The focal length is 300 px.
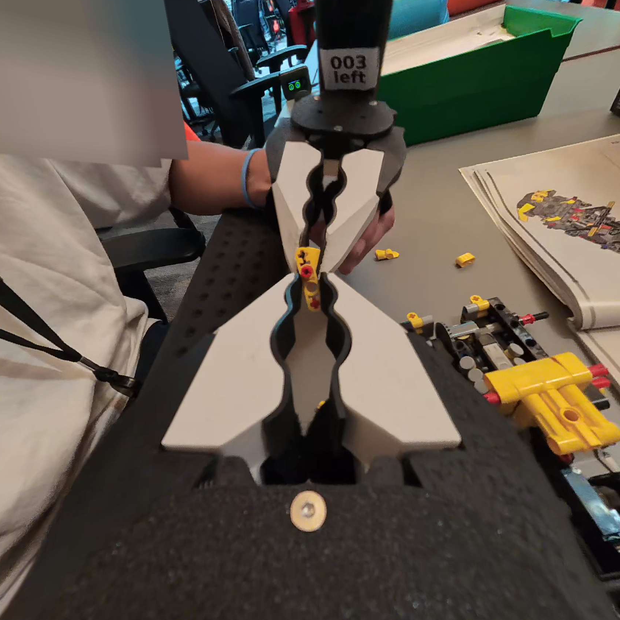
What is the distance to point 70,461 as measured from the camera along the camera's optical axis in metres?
0.240

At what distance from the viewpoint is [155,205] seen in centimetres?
39.5

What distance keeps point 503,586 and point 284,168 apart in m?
0.193

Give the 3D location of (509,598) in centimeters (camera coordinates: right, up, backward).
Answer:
(2.7, -4.0, -4.1)

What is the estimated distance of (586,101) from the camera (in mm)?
418

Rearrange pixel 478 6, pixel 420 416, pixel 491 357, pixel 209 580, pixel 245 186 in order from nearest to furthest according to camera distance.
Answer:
pixel 209 580, pixel 420 416, pixel 491 357, pixel 245 186, pixel 478 6

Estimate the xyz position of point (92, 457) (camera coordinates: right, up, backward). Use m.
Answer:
(-0.045, -0.031, -0.063)

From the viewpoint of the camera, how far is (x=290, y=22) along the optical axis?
2.405 metres

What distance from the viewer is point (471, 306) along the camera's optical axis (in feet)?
0.701

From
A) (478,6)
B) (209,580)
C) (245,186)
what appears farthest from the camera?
(478,6)

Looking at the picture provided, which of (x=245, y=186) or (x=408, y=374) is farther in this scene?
(x=245, y=186)

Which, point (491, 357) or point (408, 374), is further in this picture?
point (491, 357)

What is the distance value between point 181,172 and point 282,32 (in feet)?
16.682

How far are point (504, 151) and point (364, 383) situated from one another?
453 millimetres

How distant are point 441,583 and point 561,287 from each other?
24.7 cm

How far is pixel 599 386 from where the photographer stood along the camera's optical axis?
141 mm

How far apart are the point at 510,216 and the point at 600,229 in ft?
0.229

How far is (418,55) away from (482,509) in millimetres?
682

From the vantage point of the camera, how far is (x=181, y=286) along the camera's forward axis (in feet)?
5.171

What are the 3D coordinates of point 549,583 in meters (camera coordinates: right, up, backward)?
(0.034, -0.039, -0.042)

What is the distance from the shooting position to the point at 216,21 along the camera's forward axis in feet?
8.903

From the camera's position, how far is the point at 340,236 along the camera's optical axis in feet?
0.522
